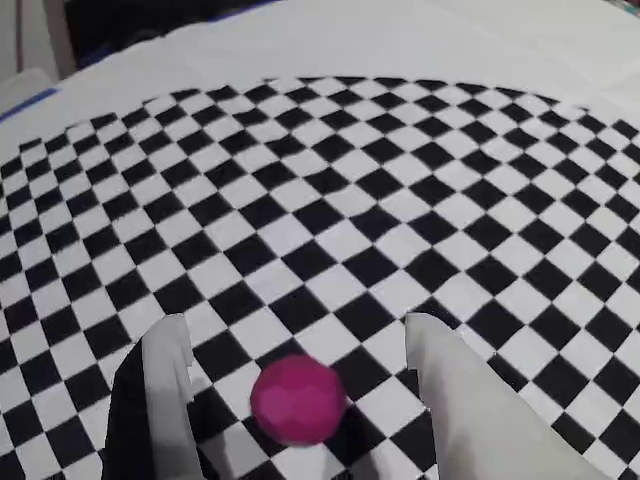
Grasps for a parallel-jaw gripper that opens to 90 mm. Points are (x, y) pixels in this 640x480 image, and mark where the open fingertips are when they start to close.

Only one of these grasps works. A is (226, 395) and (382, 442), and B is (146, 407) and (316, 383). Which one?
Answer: A

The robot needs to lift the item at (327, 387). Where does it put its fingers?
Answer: [[230, 428], [376, 402]]

